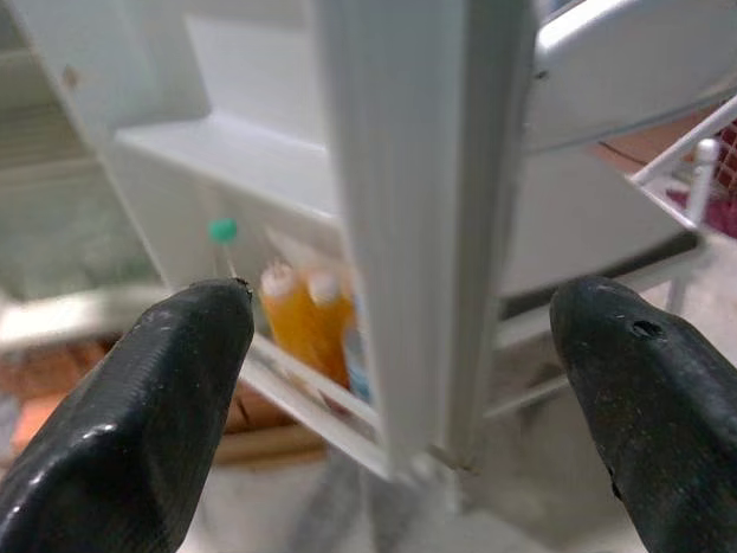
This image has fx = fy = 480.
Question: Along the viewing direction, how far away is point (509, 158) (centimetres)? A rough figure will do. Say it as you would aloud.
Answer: Twenty-seven centimetres.

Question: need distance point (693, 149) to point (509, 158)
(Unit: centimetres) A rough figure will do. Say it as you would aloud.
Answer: Fifty-five centimetres.

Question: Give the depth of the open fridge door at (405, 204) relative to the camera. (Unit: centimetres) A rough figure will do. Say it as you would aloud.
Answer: Twenty-seven centimetres.

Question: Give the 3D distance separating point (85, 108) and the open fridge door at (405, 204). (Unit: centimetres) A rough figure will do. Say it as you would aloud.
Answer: Thirty-five centimetres.

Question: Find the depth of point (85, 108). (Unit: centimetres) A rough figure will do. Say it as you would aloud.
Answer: Forty-four centimetres.

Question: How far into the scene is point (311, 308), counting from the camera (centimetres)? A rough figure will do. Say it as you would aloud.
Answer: Fifty centimetres.

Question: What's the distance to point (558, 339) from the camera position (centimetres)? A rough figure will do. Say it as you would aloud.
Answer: Ten centimetres.

